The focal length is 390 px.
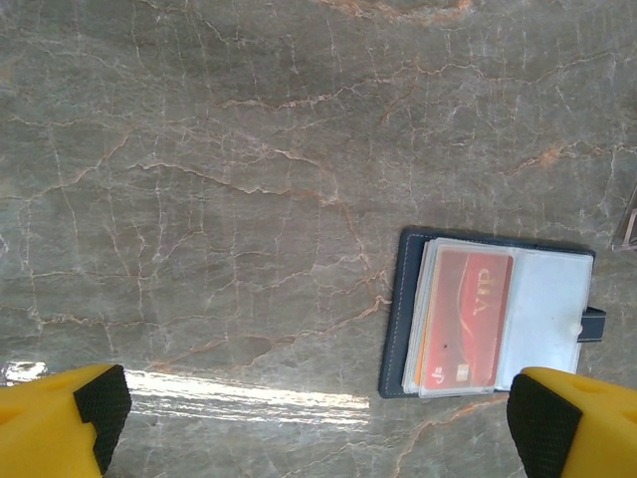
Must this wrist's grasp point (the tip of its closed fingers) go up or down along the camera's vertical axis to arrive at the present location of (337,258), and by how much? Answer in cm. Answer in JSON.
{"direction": "up", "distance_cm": 2.4}

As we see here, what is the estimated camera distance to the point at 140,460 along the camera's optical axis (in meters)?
0.20

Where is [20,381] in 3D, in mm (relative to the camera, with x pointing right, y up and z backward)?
(-133, -64, -176)

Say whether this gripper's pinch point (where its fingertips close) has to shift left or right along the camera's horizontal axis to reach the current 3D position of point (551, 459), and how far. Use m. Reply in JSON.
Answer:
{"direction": "right", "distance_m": 0.047}

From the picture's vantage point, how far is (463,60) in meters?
0.23

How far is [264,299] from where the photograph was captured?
0.21 m

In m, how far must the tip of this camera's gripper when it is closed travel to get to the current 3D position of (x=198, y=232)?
0.12

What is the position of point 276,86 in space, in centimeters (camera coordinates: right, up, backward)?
(-1.9, 7.7, -19.6)

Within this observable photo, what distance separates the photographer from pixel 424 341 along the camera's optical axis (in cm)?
23.2

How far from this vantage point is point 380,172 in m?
0.22

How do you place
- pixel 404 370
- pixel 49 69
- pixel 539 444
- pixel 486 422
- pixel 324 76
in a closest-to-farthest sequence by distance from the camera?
1. pixel 539 444
2. pixel 49 69
3. pixel 324 76
4. pixel 404 370
5. pixel 486 422

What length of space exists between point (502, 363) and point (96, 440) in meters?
0.24

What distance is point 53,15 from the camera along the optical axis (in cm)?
16.3

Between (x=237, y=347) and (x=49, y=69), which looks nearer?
(x=49, y=69)

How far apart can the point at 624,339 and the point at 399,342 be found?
209 mm

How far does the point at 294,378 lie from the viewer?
0.22 m

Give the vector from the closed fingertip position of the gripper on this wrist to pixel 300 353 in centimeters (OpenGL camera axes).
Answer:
(-0.9, -2.8, -12.5)

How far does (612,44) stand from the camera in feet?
0.87

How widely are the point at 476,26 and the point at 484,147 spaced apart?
0.232ft

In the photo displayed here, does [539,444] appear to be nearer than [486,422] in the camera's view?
Yes

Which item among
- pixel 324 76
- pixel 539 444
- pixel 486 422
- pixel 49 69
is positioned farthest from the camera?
pixel 486 422

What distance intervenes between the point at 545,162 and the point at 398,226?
0.387 feet

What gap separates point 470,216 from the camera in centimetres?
24.4

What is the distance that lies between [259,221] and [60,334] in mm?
106

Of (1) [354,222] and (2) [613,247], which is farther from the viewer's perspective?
(2) [613,247]

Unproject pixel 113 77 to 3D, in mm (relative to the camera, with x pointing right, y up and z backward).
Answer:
(-89, 73, -173)

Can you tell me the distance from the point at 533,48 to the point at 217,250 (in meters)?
0.23
